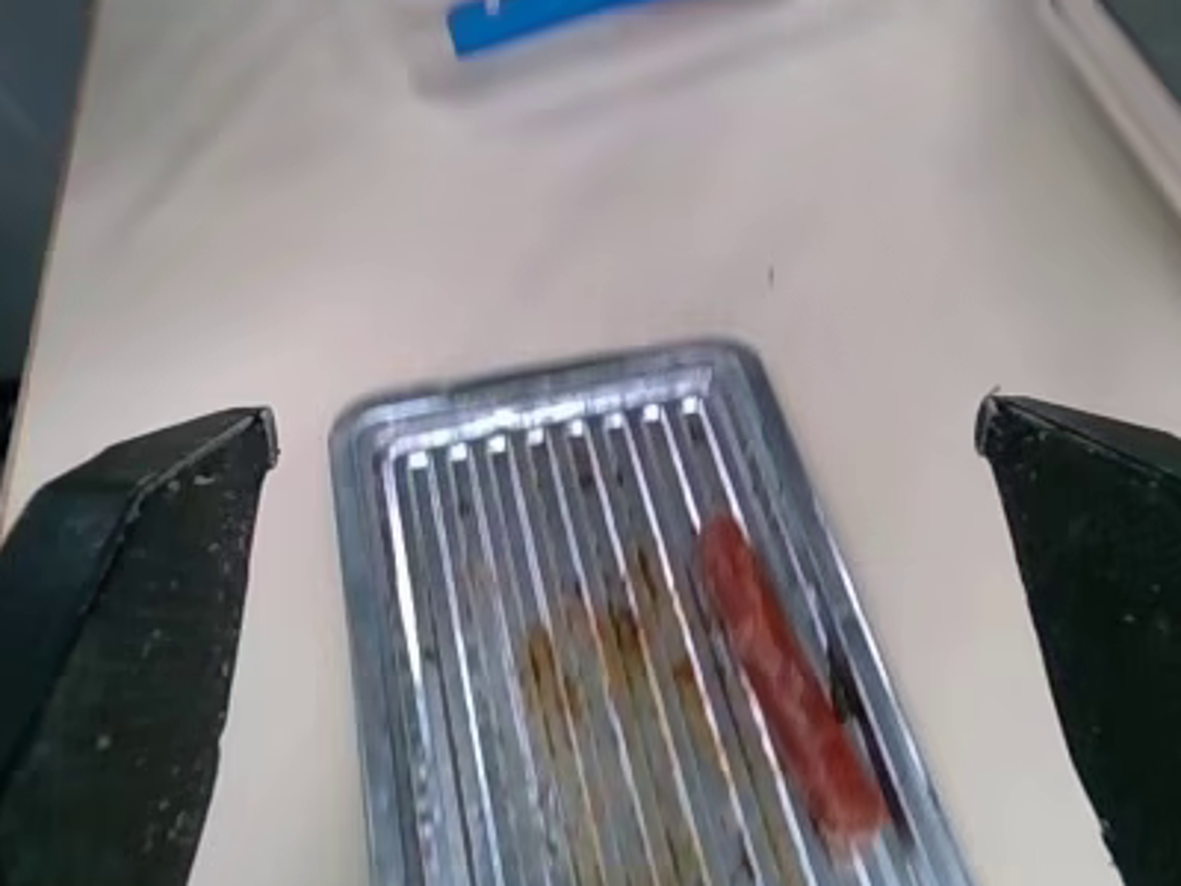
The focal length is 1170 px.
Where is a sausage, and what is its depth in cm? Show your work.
Location: (848, 810)
Edges: (703, 533), (862, 836)
Apparent span = √((862 - 703)² + (836 - 533)²) = 342 px
True span ≈ 8.9 cm
Distance from the camera = focal length · true span / apparent span = 1170 · 8.9 / 342 = 30.4 cm
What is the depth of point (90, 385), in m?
0.404
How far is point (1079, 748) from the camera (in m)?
0.086
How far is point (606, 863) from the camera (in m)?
0.293
